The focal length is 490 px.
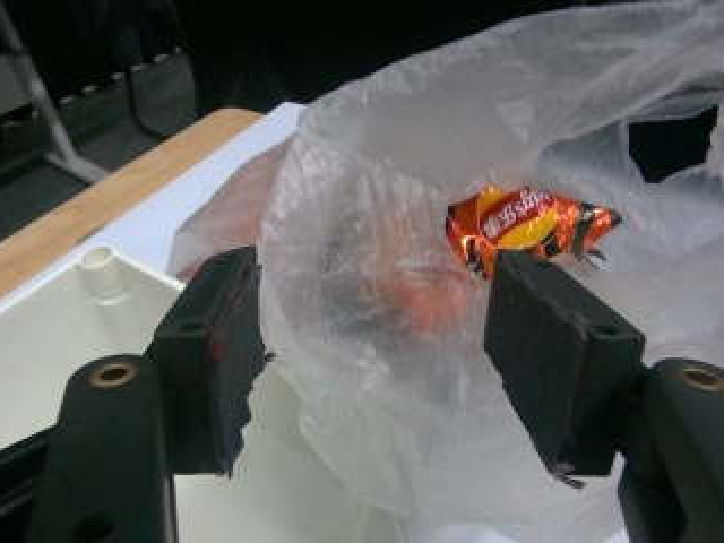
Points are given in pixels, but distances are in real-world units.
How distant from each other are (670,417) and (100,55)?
98.36 inches

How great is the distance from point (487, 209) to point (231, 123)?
0.38 metres

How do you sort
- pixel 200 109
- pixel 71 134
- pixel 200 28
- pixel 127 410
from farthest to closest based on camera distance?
pixel 71 134, pixel 200 109, pixel 200 28, pixel 127 410

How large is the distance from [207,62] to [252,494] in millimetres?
1402

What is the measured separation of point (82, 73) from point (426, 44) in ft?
5.19

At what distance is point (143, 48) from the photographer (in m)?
1.44

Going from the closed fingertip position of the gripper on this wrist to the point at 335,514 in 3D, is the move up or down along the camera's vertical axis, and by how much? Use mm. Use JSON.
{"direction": "down", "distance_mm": 106}

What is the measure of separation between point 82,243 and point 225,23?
118.1cm

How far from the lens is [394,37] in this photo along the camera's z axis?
1291 mm

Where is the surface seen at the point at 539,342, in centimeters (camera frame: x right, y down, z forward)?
(3.0, 1.2, 8.4)

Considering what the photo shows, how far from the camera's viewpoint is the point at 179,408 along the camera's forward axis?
0.07 meters

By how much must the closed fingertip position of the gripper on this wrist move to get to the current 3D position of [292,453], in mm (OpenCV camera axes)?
(-38, 86, 136)

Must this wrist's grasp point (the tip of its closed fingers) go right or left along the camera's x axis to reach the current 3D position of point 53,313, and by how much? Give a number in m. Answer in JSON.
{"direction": "left", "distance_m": 0.160}

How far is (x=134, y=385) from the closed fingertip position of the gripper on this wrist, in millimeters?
61

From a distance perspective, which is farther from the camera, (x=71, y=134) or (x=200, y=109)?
(x=71, y=134)

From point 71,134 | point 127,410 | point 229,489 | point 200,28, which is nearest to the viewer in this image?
point 127,410

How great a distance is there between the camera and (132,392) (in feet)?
0.20

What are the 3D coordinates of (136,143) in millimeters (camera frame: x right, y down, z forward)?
(-823, -467, 1743)

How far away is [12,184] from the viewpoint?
62.03 inches

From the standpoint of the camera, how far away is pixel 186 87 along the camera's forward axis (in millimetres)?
2087

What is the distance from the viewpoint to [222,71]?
55.77 inches

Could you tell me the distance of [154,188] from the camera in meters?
0.47

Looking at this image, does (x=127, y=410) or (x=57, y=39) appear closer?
(x=127, y=410)

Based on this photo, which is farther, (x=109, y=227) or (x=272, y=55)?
(x=272, y=55)

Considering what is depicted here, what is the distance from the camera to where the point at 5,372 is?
22.9 cm

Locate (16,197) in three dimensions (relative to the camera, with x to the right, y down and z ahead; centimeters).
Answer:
(-112.0, -23.9, 151.8)
